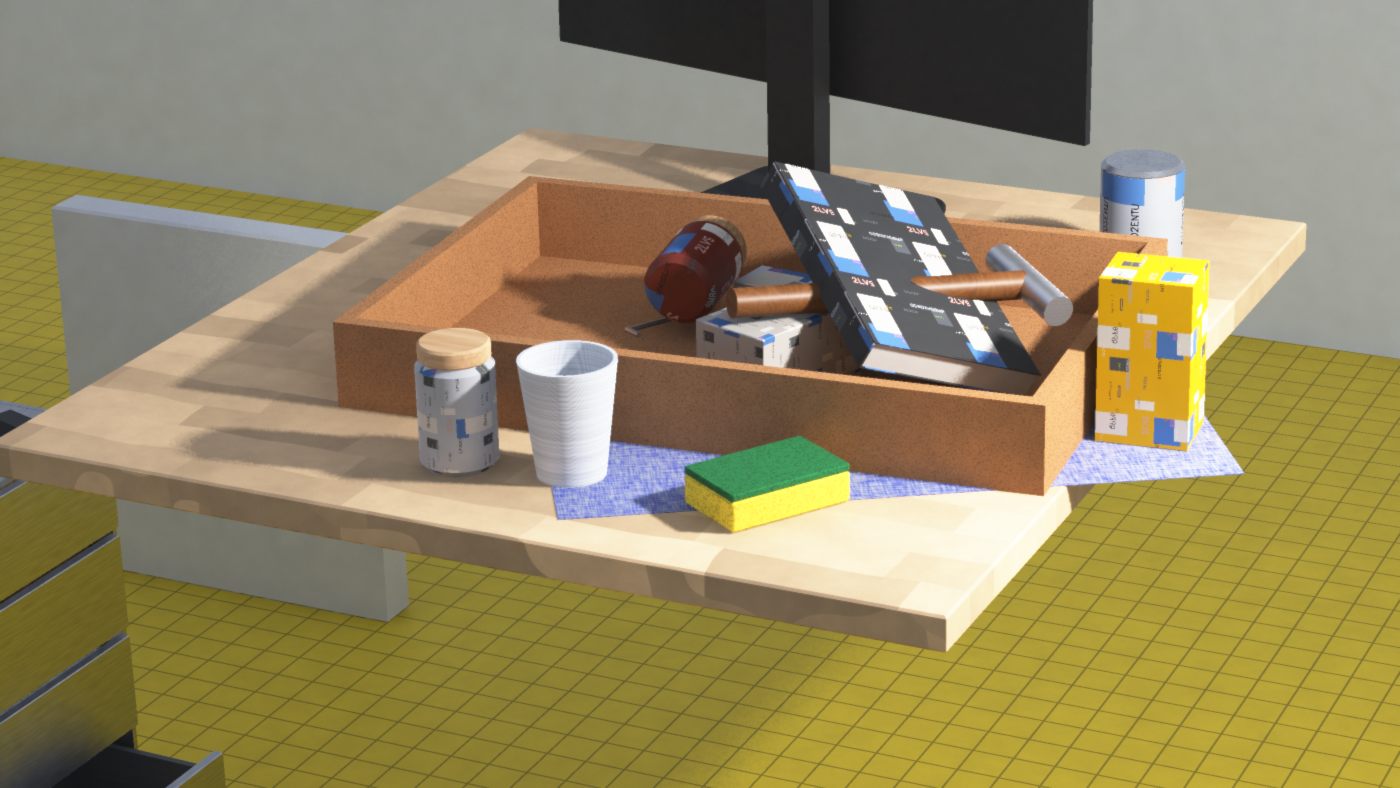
> Is the hammer near (970, 286) at less than 4 meters from the camera?
Yes.
> Is the spot at pixel (486, 172) at less than 2 meters from the camera?
No.
> Is the monitor near (866, 60) at less than 6 meters from the camera?
Yes.
> Is the jar near (695, 269) at less than 1 meter from the camera?
No.
> Is the spot at pixel (389, 310) at less than 4 meters from the camera?
Yes.
> Is the can near (1143, 196) at less than 2 meters from the camera?
No.
